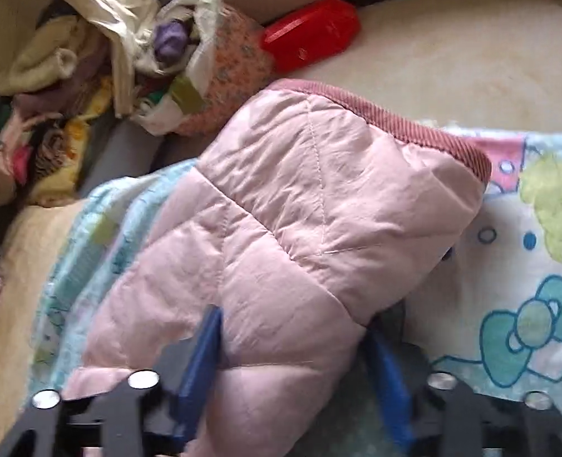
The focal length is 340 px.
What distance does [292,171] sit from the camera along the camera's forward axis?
0.116 meters

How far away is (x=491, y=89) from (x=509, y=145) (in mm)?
664

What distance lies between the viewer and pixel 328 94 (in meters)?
0.126

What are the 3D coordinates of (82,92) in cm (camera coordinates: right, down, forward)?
(-81.8, -55.6, 114.6)

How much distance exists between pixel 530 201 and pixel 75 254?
0.333 m

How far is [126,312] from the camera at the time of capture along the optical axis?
13.7 centimetres

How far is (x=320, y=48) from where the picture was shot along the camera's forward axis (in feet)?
3.179

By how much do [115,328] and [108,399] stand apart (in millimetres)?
80

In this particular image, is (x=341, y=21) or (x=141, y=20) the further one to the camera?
(x=141, y=20)

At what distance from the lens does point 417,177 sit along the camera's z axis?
0.089m

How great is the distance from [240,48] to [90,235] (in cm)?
93.1

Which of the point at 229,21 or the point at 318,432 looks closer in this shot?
the point at 318,432

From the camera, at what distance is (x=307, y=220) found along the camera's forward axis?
0.105 metres

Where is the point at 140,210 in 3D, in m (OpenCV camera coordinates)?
(-0.102, -0.013, 0.232)

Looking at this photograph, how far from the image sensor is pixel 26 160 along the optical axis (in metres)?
1.039

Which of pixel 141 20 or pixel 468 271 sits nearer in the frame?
pixel 468 271

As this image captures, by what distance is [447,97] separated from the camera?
65.1cm

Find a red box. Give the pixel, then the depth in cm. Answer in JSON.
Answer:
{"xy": [312, 28], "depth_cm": 92.9}
